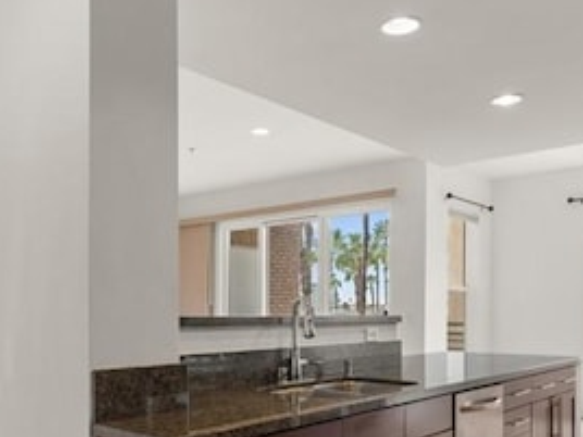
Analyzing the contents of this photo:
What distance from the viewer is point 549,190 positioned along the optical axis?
7493 mm

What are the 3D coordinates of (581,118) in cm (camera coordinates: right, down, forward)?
(192, -63, 459)

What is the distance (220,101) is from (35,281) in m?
3.09

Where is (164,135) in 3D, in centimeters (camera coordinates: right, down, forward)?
(-43, -26, 205)

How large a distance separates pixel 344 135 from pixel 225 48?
2838mm

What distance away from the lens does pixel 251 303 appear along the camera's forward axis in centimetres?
841

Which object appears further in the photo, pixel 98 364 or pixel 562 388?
pixel 562 388

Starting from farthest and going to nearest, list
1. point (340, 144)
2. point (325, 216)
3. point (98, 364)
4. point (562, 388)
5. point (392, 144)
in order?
point (325, 216) → point (340, 144) → point (392, 144) → point (562, 388) → point (98, 364)

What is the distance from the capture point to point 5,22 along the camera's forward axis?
2.20m

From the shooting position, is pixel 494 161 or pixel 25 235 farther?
pixel 494 161

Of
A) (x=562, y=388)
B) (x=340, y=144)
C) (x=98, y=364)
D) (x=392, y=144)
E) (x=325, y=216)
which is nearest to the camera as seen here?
(x=98, y=364)

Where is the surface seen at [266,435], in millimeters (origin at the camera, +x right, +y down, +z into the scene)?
(-75, 644, 1738)

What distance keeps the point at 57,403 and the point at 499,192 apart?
6.87 metres

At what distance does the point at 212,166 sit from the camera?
274 inches

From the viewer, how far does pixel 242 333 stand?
2.76 meters

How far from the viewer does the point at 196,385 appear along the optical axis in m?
2.49

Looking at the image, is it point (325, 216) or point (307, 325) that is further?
point (325, 216)

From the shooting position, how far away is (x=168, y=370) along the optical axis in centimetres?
191

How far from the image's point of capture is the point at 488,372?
3.31 m

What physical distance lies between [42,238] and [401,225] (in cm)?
502

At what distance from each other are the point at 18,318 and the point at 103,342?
44 centimetres

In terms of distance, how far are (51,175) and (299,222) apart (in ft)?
20.1

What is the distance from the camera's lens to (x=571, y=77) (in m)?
3.82
